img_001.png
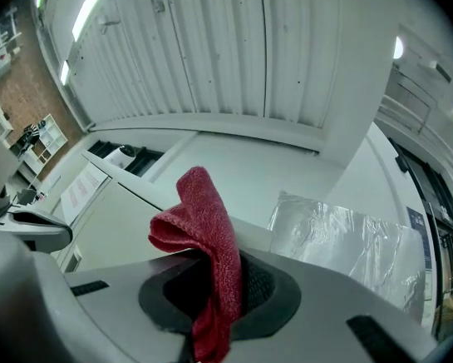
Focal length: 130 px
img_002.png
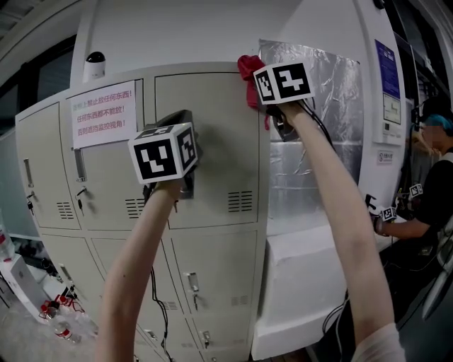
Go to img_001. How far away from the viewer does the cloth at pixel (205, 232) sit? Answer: Depth: 74 millimeters.
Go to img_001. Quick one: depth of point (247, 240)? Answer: Depth: 122 millimeters.
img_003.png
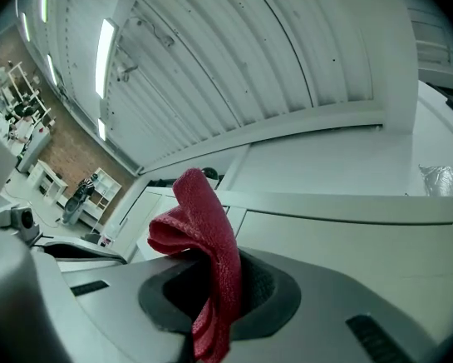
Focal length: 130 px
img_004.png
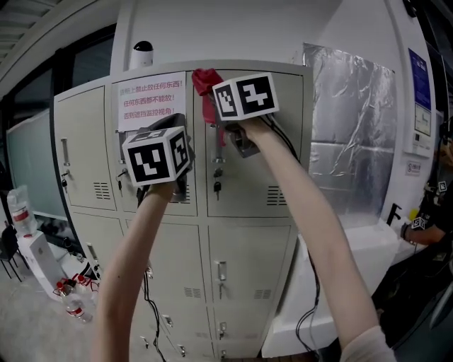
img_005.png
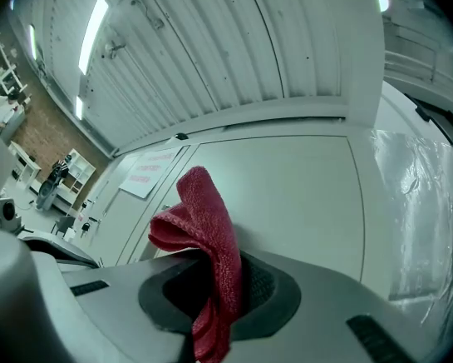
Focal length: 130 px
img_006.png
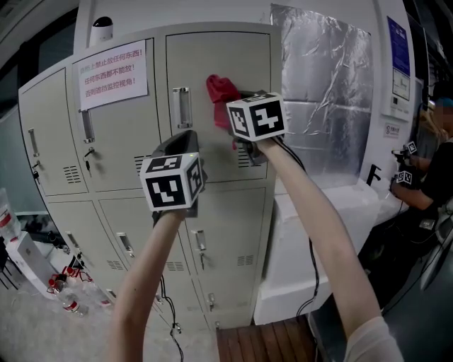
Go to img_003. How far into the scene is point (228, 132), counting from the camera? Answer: Roughly 1401 millimeters from the viewpoint.
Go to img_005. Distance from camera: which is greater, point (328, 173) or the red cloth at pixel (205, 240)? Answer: It would be point (328, 173).
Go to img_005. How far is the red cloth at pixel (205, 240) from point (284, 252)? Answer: 68 millimeters or so.
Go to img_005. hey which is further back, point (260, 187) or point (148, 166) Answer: Farther: point (148, 166)
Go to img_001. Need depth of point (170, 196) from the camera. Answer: Roughly 170 millimeters.
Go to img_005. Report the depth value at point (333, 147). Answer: It's roughly 128 millimeters from the lens.
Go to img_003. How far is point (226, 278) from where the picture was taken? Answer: 69 millimeters or so.
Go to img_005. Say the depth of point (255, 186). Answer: The depth is 143 millimeters.
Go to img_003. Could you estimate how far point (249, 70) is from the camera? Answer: About 821 millimeters from the camera.
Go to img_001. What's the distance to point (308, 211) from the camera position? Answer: I'd estimate 202 millimeters.
